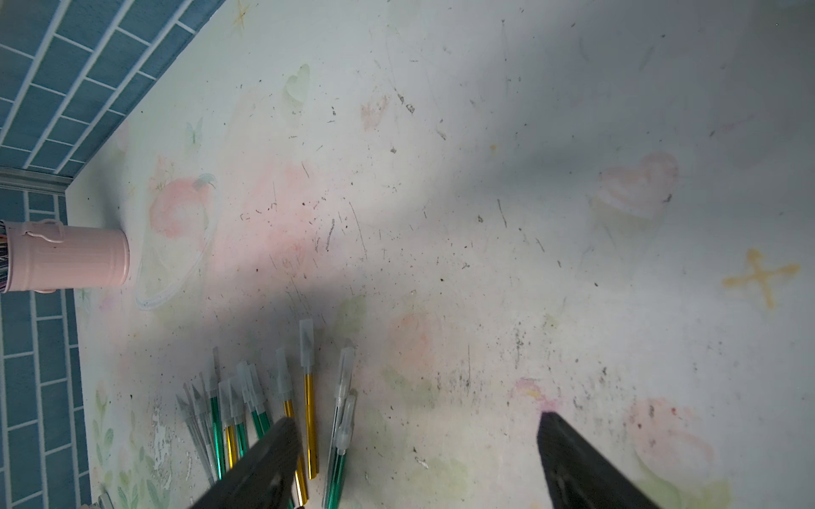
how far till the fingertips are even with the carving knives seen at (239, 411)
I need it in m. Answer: Looks like 0.159 m.
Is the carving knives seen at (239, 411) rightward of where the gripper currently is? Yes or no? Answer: no
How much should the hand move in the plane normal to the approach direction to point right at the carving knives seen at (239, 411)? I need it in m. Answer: Move the gripper 0.198 m left and 0.199 m down.
